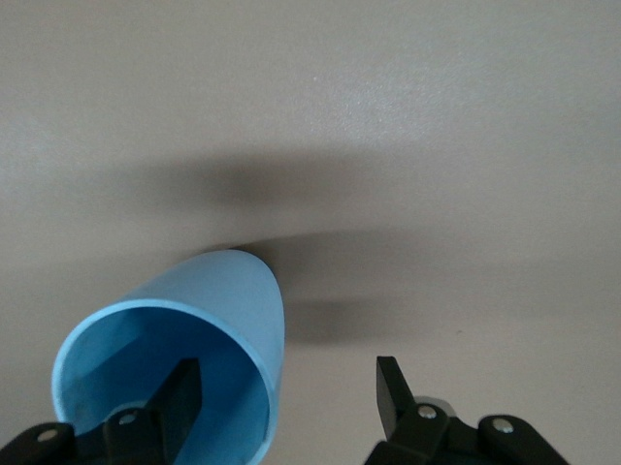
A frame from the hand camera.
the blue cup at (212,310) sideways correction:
left 25 mm
